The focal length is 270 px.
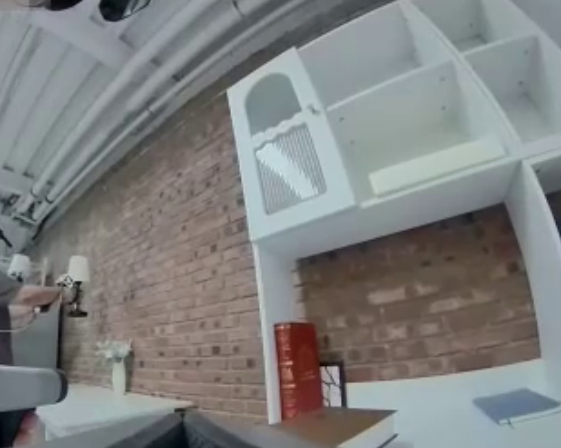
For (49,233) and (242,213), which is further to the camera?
(49,233)

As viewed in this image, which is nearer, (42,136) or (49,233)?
(42,136)

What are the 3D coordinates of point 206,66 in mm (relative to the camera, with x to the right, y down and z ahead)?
(-373, -932, 1521)

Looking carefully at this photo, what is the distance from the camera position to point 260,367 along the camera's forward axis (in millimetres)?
968

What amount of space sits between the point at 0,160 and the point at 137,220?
1.957 meters

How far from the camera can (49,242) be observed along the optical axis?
2388 mm

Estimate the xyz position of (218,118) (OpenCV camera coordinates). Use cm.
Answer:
(-31.9, -60.1, 153.7)

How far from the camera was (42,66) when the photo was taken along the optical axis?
141.1 centimetres

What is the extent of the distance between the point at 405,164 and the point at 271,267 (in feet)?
1.477

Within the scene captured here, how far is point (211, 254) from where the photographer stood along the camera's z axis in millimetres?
1252

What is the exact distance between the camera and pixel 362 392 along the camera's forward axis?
752mm

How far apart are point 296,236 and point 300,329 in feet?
0.854

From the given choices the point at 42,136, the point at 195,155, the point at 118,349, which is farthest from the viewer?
the point at 42,136

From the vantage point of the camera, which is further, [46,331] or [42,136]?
[42,136]

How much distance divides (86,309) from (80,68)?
1822 millimetres

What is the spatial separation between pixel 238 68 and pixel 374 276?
1391mm

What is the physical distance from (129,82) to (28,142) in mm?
1446

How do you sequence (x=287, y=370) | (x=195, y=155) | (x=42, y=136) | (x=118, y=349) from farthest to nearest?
1. (x=42, y=136)
2. (x=195, y=155)
3. (x=118, y=349)
4. (x=287, y=370)

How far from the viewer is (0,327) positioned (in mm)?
767

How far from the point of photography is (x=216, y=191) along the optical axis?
4.474ft

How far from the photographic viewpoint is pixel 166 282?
1332 mm

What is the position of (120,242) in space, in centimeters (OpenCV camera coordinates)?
(-105.8, 9.2, 164.6)

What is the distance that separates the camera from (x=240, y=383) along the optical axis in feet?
3.199
